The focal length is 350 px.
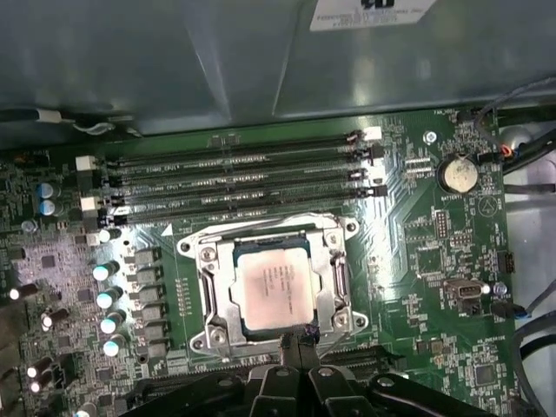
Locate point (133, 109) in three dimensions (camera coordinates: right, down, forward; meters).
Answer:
(-0.065, -0.047, 0.155)

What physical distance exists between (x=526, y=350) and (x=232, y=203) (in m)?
0.205

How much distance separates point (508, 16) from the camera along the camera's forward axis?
0.097 meters

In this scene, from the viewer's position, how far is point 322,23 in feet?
0.295

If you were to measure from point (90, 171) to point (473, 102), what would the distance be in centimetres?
21.4

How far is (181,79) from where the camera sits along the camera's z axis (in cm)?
12.3

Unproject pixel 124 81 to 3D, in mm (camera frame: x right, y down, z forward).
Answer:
(-53, -46, 120)

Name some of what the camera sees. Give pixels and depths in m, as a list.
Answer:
- cpu (276, 294): 0.190 m

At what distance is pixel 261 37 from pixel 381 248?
14.3 centimetres

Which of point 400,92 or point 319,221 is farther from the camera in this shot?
point 319,221

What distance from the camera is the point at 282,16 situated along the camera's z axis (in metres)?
0.085

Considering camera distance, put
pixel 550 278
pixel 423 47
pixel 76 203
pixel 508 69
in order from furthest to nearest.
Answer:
1. pixel 550 278
2. pixel 76 203
3. pixel 508 69
4. pixel 423 47

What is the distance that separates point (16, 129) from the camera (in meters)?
0.152

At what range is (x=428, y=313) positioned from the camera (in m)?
0.205

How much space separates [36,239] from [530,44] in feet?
0.799

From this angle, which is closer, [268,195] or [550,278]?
[268,195]

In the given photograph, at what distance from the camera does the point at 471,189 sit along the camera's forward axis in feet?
0.656

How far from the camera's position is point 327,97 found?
163 mm
